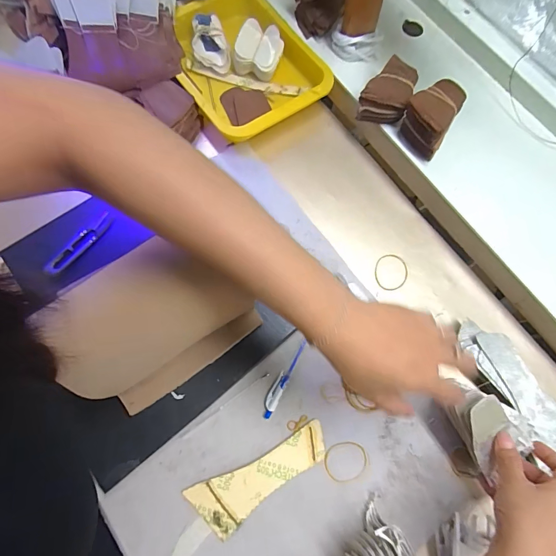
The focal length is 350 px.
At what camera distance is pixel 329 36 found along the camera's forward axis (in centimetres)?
54.5

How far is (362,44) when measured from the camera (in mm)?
525

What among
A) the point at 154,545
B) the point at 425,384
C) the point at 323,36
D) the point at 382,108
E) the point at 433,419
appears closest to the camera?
the point at 425,384

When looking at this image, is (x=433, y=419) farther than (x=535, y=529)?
Yes

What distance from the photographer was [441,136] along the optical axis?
1.486 feet

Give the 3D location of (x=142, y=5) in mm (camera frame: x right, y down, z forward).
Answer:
(-189, -380, 492)

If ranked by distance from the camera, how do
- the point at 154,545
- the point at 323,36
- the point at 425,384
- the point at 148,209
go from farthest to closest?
the point at 323,36 → the point at 154,545 → the point at 425,384 → the point at 148,209

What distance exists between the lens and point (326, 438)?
1.335 feet

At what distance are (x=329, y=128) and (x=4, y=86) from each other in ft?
1.43

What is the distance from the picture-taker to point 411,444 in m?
0.41

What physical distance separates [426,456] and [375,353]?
0.774 feet

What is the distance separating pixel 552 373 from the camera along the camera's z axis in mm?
435

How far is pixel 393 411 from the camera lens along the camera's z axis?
0.29 m

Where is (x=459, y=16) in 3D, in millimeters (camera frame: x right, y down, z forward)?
(287, -416, 560)

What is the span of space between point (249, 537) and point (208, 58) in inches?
25.20

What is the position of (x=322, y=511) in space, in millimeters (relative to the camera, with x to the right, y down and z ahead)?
(48, 253, 382)

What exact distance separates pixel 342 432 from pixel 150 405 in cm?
21.9

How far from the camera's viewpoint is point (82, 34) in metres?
0.48

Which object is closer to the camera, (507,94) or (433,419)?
(433,419)

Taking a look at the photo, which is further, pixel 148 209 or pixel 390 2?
pixel 390 2

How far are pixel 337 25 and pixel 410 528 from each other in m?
0.67

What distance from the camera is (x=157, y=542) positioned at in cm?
36.6

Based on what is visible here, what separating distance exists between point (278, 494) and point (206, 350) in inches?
6.86
